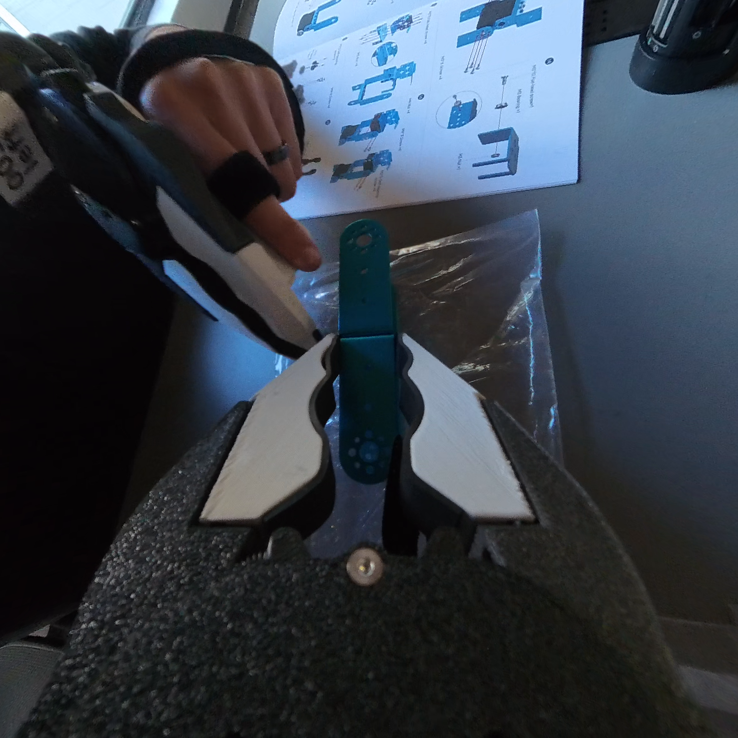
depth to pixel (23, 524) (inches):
8.0
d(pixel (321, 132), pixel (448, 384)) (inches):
11.5
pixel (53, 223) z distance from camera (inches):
8.5
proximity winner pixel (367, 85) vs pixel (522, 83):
pixel (522, 83)
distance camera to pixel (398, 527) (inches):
5.9
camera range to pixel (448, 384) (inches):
4.0
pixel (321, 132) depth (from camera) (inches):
11.0
